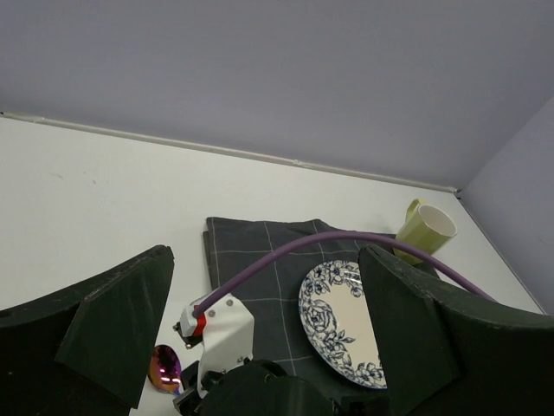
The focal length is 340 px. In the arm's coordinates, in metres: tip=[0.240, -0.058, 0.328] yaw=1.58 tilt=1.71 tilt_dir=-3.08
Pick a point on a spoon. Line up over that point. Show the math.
Spoon: at (164, 370)
Spot straight below the gripper: (194, 400)
Error right in the picture ≈ -0.027 m
Error up in the picture ≈ 0.063 m
Picture right, in the arm's axes = (cos(yaw), sin(yaw)) = (cos(1.58), sin(1.58)) = (-0.009, 1.000)
Picture up, in the arm's axes = (-sin(yaw), cos(yaw)) = (-1.000, -0.009)
Move = error right × picture right + error up × picture up = -0.027 × (-0.009, 1.000) + 0.063 × (-1.000, -0.009) = (-0.063, -0.028) m
New position = tip + move = (0.240, -0.058) + (-0.063, -0.028) = (0.177, -0.086) m
Length of the move = √((-0.063)² + (-0.028)²) = 0.069 m
Lined up before the move (within 0.02 m)? 0.069 ≥ 0.02, so no
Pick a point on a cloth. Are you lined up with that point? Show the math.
Cloth: at (235, 243)
Spot straight below the gripper: (194, 400)
Error right in the picture ≈ 0.036 m
Error up in the picture ≈ 0.279 m
Picture right, in the arm's axes = (cos(yaw), sin(yaw)) = (cos(1.58), sin(1.58)) = (-0.009, 1.000)
Picture up, in the arm's axes = (-sin(yaw), cos(yaw)) = (-1.000, -0.009)
Move = error right × picture right + error up × picture up = 0.036 × (-0.009, 1.000) + 0.279 × (-1.000, -0.009) = (-0.279, 0.033) m
New position = tip + move = (0.240, -0.058) + (-0.279, 0.033) = (-0.039, -0.025) m
Length of the move = √((-0.279)² + 0.033²) = 0.281 m
Lined up (within 0.02 m)? 0.281 ≥ 0.02, so no
